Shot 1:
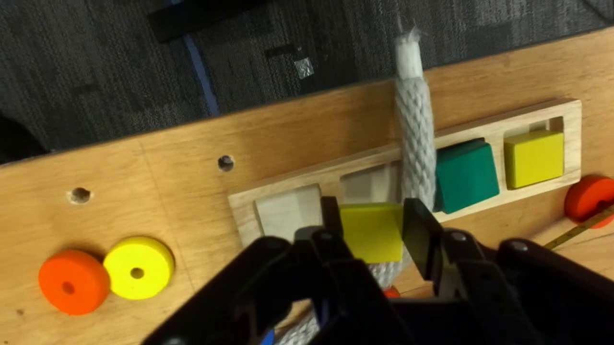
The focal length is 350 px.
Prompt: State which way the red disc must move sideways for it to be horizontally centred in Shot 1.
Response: right

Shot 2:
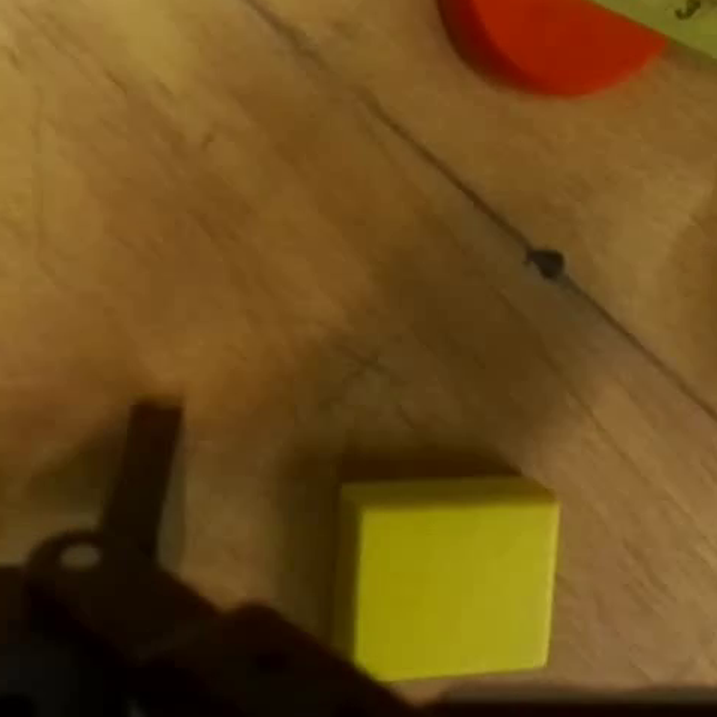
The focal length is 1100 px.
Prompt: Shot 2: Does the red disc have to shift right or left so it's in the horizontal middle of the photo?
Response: left

